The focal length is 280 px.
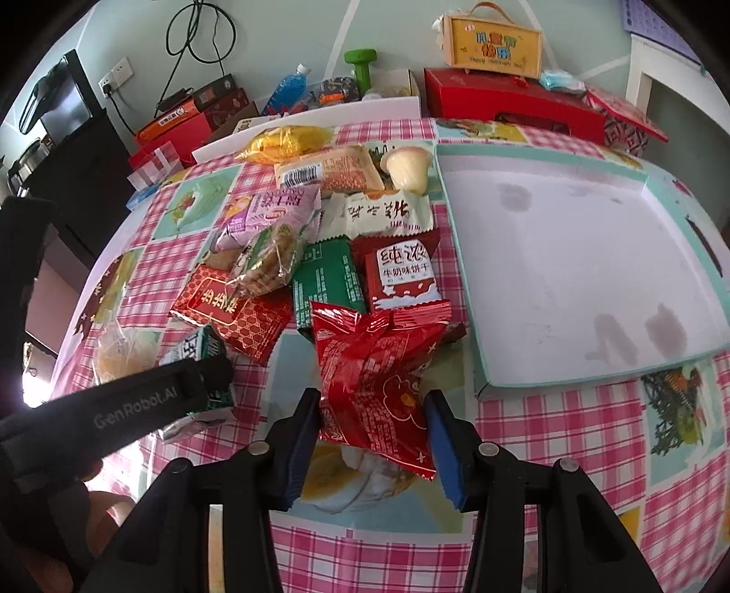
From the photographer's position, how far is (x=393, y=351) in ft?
0.35

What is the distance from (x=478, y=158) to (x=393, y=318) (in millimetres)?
218

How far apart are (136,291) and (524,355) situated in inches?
14.85

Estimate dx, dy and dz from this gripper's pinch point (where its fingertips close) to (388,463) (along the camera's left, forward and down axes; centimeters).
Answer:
(-0.8, 0.2, 3.6)

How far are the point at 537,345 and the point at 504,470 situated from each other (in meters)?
0.11

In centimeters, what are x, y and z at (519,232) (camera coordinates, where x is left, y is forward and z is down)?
(-11.7, 19.0, -7.0)

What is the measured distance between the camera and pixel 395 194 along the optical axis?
0.679ft

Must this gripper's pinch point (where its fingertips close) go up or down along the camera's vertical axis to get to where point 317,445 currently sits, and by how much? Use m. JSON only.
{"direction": "down", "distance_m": 0.031}

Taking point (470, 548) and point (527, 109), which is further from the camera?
point (527, 109)

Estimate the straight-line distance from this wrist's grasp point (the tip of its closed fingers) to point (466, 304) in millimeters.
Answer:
69

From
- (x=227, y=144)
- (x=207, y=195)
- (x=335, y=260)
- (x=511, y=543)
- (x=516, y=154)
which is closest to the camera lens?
(x=511, y=543)

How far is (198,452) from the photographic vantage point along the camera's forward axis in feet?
0.48

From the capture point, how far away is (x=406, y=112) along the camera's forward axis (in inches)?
12.65

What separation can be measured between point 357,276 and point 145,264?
0.29m

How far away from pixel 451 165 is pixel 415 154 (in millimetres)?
53

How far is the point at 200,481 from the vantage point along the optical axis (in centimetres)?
6.1

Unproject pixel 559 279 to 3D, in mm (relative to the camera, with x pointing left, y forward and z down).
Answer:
(-133, 163, -30)

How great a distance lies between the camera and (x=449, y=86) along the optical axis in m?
0.32

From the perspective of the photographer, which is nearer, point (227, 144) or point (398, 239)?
point (398, 239)

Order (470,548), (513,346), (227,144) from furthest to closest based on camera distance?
1. (227,144)
2. (513,346)
3. (470,548)

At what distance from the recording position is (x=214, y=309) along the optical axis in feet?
0.61

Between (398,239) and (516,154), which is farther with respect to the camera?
(516,154)

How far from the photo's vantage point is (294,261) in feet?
0.55

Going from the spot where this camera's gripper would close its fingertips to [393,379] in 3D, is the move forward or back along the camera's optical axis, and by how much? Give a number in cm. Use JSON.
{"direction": "back", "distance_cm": 2.1}

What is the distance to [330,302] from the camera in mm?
155

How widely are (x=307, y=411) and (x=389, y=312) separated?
0.05m

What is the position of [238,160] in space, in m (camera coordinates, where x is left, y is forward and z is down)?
(0.183, 0.315, -0.226)
